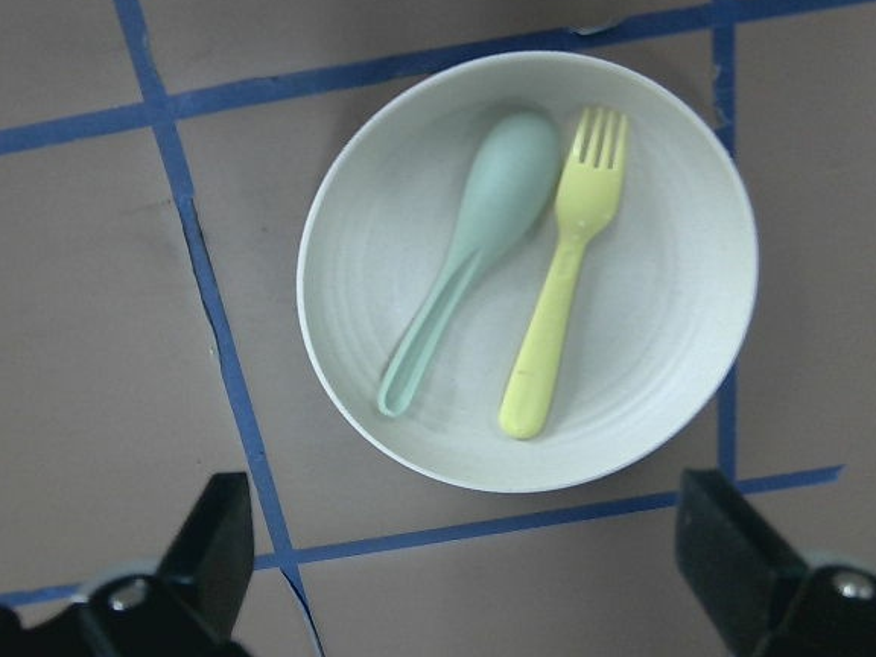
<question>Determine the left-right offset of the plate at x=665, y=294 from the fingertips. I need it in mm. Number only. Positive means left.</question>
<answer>-105</answer>
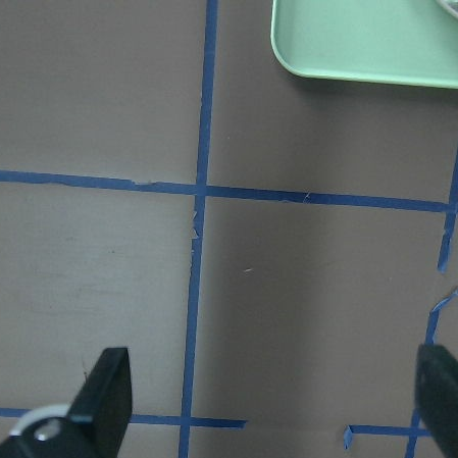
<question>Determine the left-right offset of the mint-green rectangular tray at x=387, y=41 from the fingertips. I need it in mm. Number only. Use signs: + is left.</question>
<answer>-114</answer>
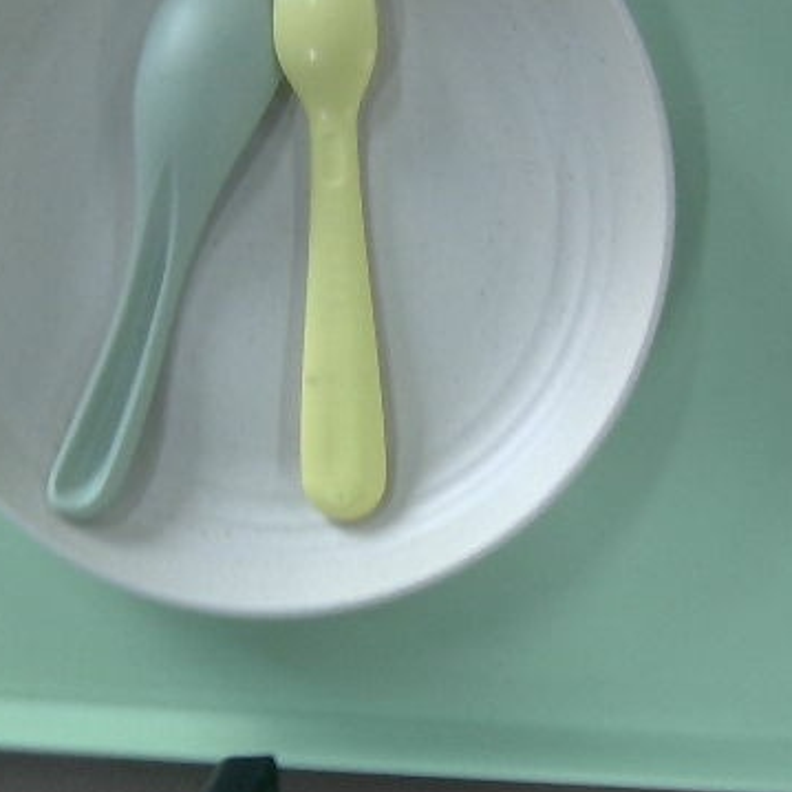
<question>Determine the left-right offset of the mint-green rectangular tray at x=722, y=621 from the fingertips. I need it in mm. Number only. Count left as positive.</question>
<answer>-47</answer>
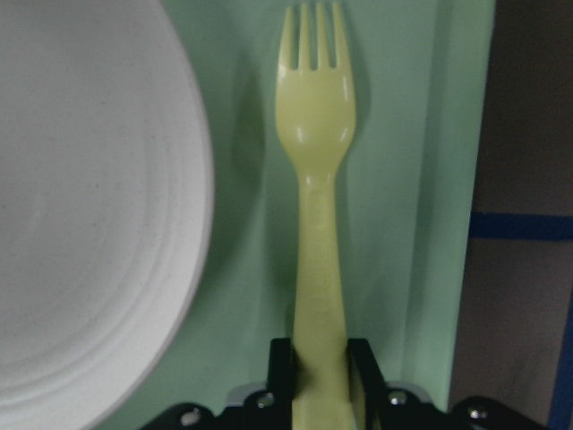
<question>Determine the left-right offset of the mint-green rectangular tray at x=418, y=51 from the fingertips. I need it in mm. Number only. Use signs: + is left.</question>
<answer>-33</answer>
